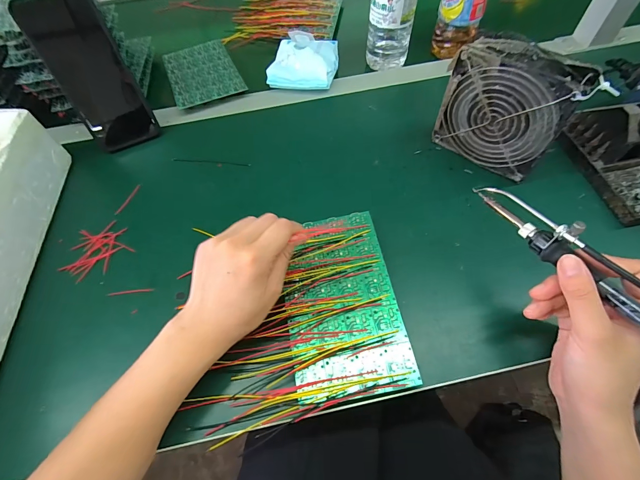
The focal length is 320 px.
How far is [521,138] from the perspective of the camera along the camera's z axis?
13.15 inches

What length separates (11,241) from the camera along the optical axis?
32.6 cm

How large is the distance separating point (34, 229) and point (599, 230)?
614mm

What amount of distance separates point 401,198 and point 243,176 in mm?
194

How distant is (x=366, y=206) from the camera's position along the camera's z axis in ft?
1.188

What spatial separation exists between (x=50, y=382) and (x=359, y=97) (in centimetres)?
48.9

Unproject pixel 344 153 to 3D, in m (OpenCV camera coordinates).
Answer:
(0.032, -0.111, 0.414)

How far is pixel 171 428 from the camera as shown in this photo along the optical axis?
0.873ft

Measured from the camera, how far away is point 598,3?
0.466 metres

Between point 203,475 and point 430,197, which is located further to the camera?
point 203,475

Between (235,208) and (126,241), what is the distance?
12.5 centimetres

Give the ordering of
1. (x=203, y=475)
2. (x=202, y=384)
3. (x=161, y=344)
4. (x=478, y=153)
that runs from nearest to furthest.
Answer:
1. (x=161, y=344)
2. (x=202, y=384)
3. (x=478, y=153)
4. (x=203, y=475)

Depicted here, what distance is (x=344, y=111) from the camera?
1.497 ft

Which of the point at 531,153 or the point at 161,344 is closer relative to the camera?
the point at 161,344

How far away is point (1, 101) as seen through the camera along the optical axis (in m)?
0.429

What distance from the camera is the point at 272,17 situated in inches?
23.42

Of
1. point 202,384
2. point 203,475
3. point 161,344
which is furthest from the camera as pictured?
point 203,475

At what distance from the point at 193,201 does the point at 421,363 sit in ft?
0.987

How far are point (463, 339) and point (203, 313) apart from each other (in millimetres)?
227

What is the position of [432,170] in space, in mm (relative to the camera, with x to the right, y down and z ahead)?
(136, -84, 389)

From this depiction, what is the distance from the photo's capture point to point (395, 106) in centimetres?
45.0

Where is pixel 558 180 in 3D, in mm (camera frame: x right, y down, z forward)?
(277, -69, 374)
